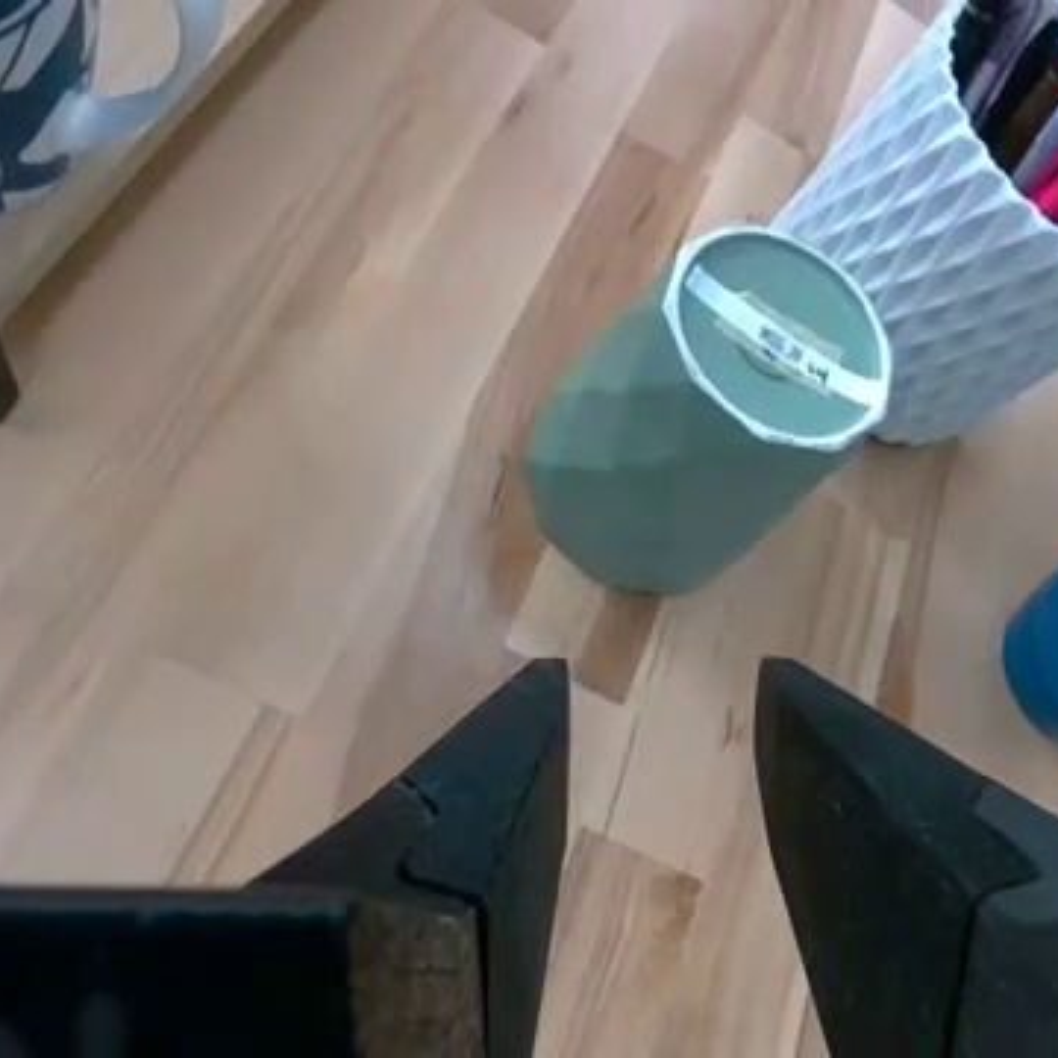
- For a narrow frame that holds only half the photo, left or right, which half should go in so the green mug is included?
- Right
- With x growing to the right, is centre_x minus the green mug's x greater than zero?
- No
